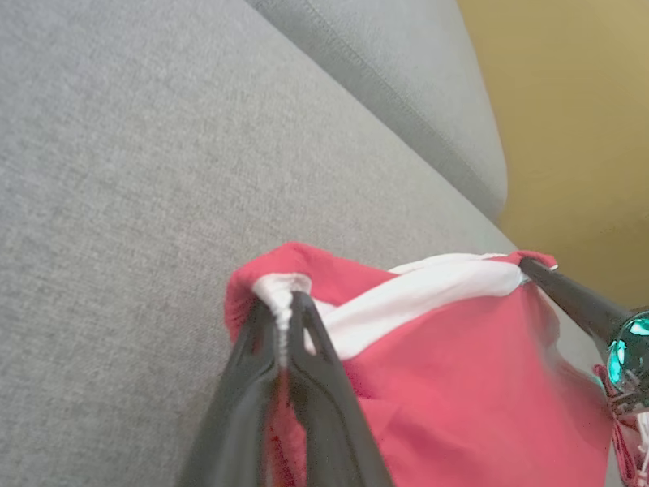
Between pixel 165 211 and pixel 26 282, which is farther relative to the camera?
pixel 165 211

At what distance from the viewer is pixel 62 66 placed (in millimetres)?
134

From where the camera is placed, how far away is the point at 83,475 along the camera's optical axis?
0.090 metres

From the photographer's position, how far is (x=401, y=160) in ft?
1.068

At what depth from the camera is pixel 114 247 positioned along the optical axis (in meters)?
0.120

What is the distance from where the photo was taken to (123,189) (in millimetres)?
131

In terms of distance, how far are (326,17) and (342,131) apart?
27.4 centimetres

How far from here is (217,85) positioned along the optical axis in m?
0.192

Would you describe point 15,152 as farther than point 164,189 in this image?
No

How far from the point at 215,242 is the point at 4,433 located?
0.088m

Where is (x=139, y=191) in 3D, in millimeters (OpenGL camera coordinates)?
(-65, 19, -135)

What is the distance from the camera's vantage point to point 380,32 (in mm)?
525

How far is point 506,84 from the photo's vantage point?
0.935 meters

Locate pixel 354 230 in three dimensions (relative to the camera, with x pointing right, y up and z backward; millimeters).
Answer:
(16, 7, -220)

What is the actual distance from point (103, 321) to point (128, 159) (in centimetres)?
6.1

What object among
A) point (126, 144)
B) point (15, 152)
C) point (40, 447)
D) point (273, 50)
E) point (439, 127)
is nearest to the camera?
point (40, 447)

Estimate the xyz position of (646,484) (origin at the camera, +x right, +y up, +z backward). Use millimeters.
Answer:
(332, -247, -409)

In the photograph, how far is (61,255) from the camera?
4.24 inches

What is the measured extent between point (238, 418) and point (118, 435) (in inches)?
2.35

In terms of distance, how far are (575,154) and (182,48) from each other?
75.4 cm

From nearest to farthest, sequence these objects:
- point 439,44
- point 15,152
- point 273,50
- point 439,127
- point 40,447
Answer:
point 40,447 → point 15,152 → point 273,50 → point 439,127 → point 439,44

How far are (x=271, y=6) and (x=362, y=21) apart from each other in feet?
0.387
